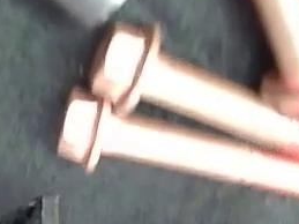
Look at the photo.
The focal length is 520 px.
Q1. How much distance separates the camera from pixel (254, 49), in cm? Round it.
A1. Approximately 12 cm.

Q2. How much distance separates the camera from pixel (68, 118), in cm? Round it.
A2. Approximately 13 cm.

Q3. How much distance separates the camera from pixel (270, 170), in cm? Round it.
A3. Approximately 13 cm.

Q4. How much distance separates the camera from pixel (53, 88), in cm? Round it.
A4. Approximately 13 cm.

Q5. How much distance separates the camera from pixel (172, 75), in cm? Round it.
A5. Approximately 12 cm.

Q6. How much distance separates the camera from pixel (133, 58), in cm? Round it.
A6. Approximately 12 cm.

